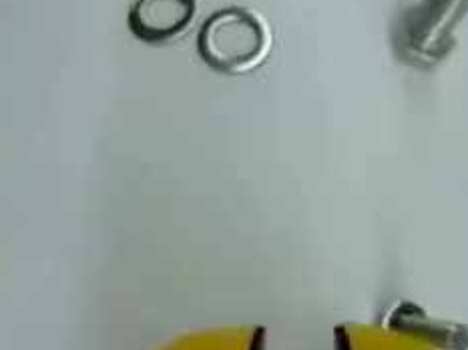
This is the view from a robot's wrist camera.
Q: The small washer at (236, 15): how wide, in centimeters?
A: 3.4 cm
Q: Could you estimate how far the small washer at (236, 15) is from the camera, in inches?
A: 7.9 in
